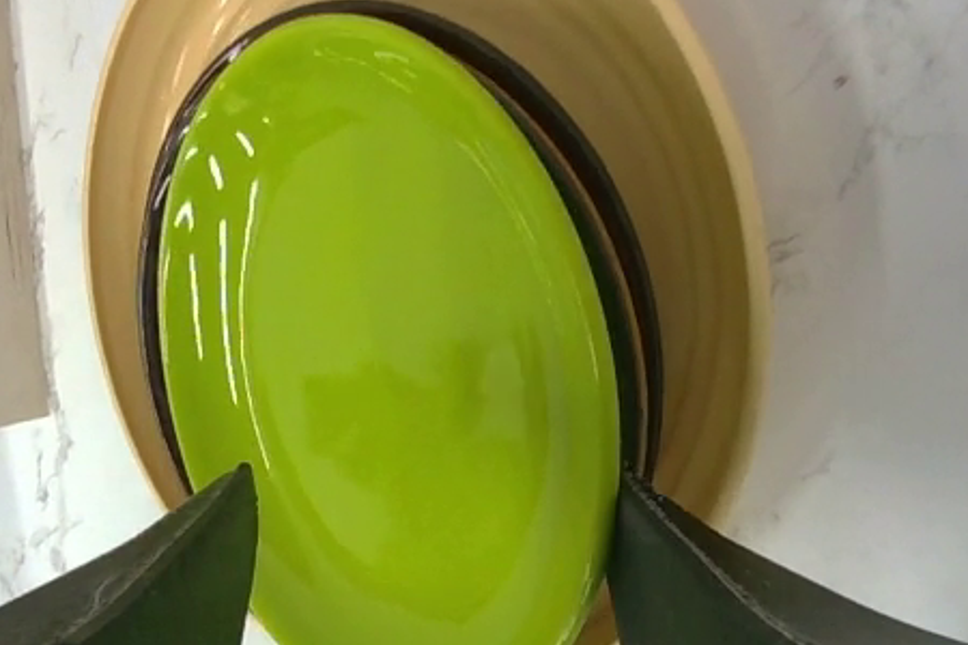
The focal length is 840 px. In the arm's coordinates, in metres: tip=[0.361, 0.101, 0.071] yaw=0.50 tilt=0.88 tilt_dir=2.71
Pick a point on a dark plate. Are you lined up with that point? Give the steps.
Dark plate: at (622, 299)
Where the gripper would land if lowered vertically: (508, 456)
Gap right in the picture ≈ 0.025 m
Gap up in the picture ≈ 0.034 m
Picture right, in the arm's axes = (cos(yaw), sin(yaw)) = (cos(0.50), sin(0.50)) = (0.878, 0.479)
Picture up, in the arm's axes = (-sin(yaw), cos(yaw)) = (-0.479, 0.878)
Move = gap right × picture right + gap up × picture up = 0.025 × (0.878, 0.479) + 0.034 × (-0.479, 0.878) = (0.006, 0.042) m
New position = tip + move = (0.361, 0.101) + (0.006, 0.042) = (0.367, 0.143) m
Length of the move = √(0.006² + 0.042²) = 0.042 m
Lined up (within 0.02 m)? 0.042 ≥ 0.02, so no
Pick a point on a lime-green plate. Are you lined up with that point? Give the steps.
Lime-green plate: at (390, 353)
Where the gripper would land if lowered vertically: (508, 456)
Gap right in the picture ≈ -0.034 m
Gap up in the picture ≈ 0.016 m
Picture right, in the arm's axes = (cos(yaw), sin(yaw)) = (cos(0.50), sin(0.50)) = (0.878, 0.479)
Picture up, in the arm's axes = (-sin(yaw), cos(yaw)) = (-0.479, 0.878)
Move = gap right × picture right + gap up × picture up = -0.034 × (0.878, 0.479) + 0.016 × (-0.479, 0.878) = (-0.038, -0.002) m
New position = tip + move = (0.361, 0.101) + (-0.038, -0.002) = (0.323, 0.099) m
Length of the move = √((-0.038)² + (-0.002)²) = 0.038 m
Lined up (within 0.02 m)? 0.038 ≥ 0.02, so no
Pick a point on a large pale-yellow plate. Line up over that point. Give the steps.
Large pale-yellow plate: at (670, 117)
Where the gripper would land if lowered vertically: (508, 456)
Gap right in the picture ≈ 0.027 m
Gap up in the picture ≈ 0.065 m
Picture right, in the arm's axes = (cos(yaw), sin(yaw)) = (cos(0.50), sin(0.50)) = (0.878, 0.479)
Picture up, in the arm's axes = (-sin(yaw), cos(yaw)) = (-0.479, 0.878)
Move = gap right × picture right + gap up × picture up = 0.027 × (0.878, 0.479) + 0.065 × (-0.479, 0.878) = (-0.007, 0.070) m
New position = tip + move = (0.361, 0.101) + (-0.007, 0.070) = (0.354, 0.171) m
Length of the move = √((-0.007)² + 0.070²) = 0.070 m
Lined up before moving (within 0.02 m)? 0.070 ≥ 0.02, so no
